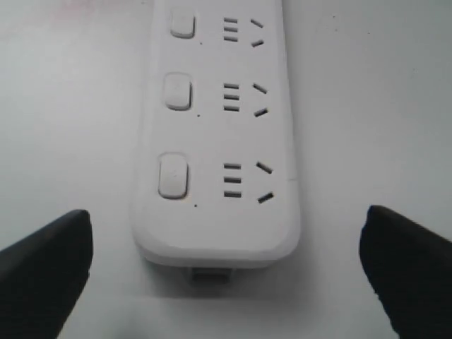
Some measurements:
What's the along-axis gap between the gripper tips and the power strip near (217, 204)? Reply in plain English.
Along the tool axis, the power strip near (217, 204) sits beyond the tool tip by 2.5 cm.
